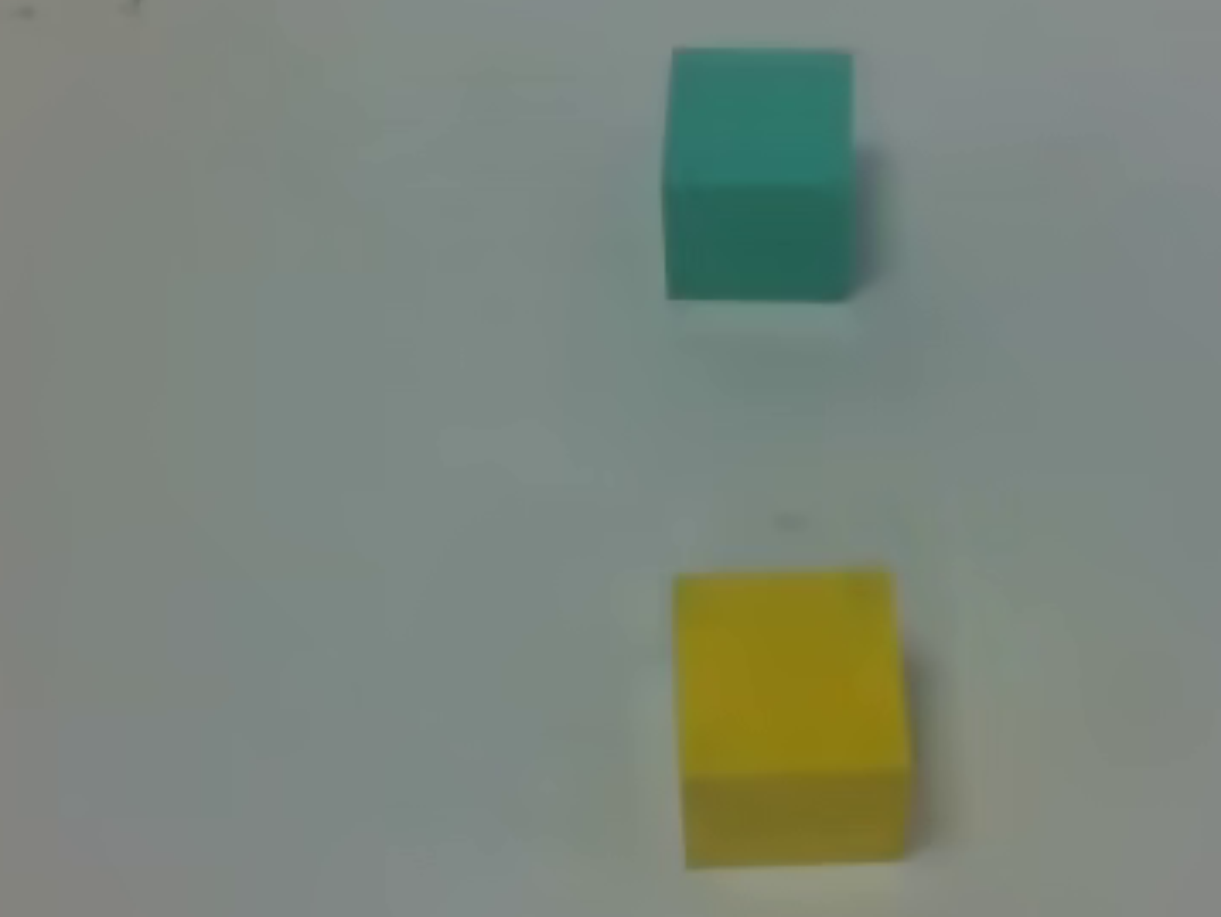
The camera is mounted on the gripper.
Looking at the picture, what's the actual width of the yellow block at (792, 710)? 4.0 cm
Estimate how far from the lens the yellow block at (792, 710) is. 35.5 cm
